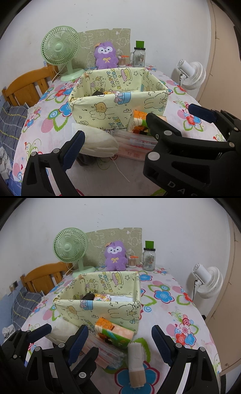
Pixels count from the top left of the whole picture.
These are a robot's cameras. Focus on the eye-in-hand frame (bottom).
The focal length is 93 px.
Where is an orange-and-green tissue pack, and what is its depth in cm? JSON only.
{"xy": [114, 332], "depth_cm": 16.1}
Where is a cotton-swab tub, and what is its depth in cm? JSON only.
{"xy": [132, 262], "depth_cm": 57.5}
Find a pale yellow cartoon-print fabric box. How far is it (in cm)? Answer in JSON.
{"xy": [97, 312], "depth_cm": 17.6}
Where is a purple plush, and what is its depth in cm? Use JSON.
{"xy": [115, 255], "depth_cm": 52.1}
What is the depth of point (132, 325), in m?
0.188
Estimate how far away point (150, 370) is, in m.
0.141
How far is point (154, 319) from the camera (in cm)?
24.9
